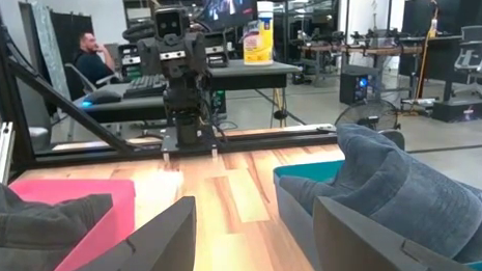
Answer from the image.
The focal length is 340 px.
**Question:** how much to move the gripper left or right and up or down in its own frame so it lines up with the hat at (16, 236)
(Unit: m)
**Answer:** left: 0.208m, then down: 0.126m

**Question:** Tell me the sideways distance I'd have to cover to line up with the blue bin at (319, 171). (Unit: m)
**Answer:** right: 0.125m

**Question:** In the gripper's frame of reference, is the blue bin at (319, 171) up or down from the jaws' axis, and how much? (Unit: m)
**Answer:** down: 0.141m

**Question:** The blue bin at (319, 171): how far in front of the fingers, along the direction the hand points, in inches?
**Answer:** approximately 13.9in

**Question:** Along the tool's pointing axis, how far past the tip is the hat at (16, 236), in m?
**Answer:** approximately 0.168m

